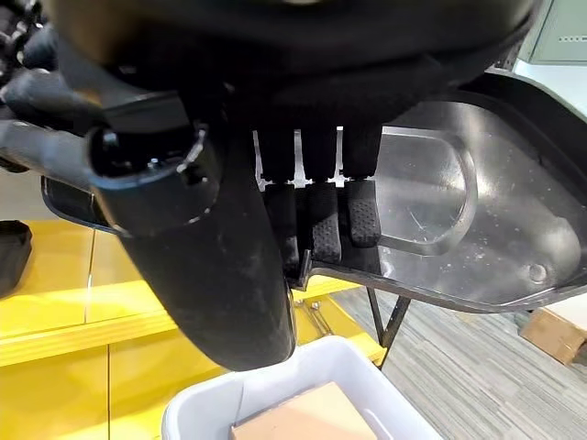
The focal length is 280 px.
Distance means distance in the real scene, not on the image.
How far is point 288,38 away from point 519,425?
1.676 m

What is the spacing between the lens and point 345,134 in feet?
0.335

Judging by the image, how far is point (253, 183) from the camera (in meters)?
0.065

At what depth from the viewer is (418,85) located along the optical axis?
0.052m

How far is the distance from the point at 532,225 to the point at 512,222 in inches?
0.51

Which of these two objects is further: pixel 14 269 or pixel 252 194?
pixel 14 269

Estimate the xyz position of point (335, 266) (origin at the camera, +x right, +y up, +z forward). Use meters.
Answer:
(0.015, -0.013, 0.094)

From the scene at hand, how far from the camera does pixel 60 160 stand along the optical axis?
76 mm

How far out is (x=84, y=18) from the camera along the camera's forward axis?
0.037 metres

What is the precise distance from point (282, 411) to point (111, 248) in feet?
1.906

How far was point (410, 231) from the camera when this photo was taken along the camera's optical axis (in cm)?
13.6

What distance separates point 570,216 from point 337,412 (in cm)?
61.1

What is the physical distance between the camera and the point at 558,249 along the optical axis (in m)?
0.149

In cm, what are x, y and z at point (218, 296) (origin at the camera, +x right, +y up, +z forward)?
(-1.8, -1.6, 6.6)

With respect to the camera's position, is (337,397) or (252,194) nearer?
(252,194)

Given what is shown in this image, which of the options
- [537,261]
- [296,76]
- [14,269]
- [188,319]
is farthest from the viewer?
[14,269]

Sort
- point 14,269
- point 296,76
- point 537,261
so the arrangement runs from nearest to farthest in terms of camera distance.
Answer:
point 296,76, point 537,261, point 14,269

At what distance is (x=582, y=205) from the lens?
0.539 feet

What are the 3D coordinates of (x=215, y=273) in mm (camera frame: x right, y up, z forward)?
(-17, -10, 62)

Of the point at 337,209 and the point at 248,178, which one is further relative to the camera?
the point at 337,209

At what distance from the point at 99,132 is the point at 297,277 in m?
0.064

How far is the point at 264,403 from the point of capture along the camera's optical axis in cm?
59.2
